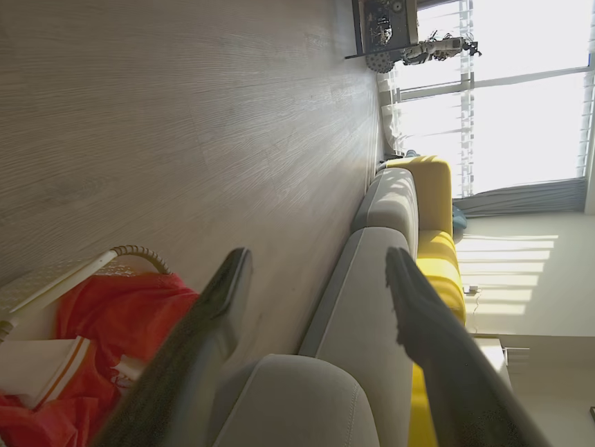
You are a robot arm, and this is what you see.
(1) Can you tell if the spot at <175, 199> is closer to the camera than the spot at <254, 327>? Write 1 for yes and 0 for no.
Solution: 1
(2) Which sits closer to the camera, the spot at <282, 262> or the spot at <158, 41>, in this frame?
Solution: spot at <158, 41>
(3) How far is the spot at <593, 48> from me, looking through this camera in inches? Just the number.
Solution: 118.0
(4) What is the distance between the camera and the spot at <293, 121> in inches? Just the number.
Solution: 51.4
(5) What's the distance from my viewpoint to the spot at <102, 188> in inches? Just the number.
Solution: 21.6
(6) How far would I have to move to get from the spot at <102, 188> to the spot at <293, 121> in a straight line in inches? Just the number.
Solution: 34.5
